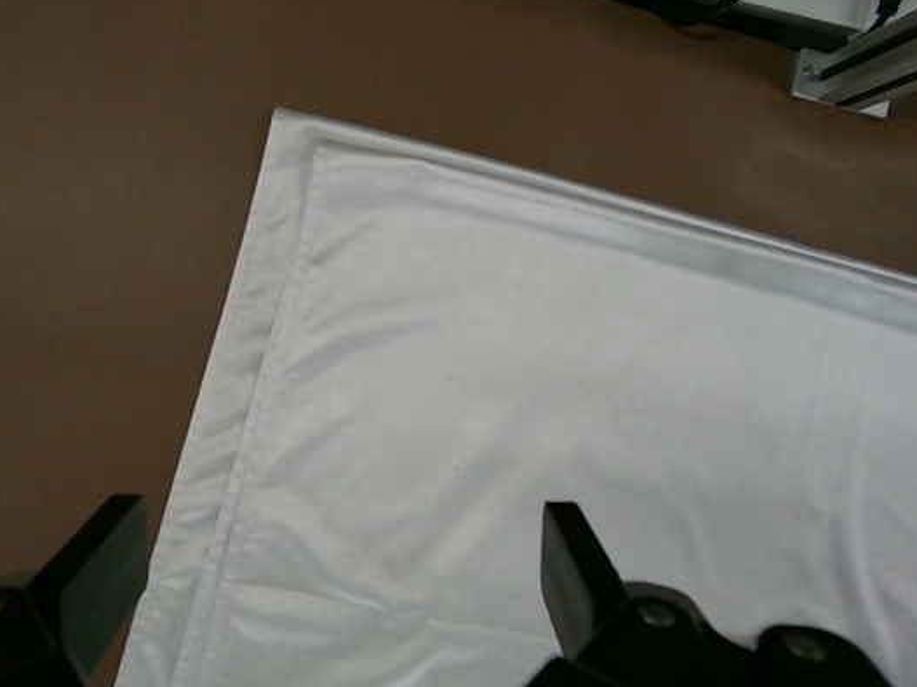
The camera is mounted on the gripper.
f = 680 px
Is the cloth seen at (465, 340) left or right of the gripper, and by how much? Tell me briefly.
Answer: 7.1 cm to the right or so.
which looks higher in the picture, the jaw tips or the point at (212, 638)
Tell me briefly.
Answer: The jaw tips are higher in the picture.
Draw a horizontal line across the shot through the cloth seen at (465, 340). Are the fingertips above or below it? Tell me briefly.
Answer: In the shot, the fingertips are below the cloth seen at (465, 340).
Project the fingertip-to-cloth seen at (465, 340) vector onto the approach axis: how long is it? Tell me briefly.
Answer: About 37.4 cm.
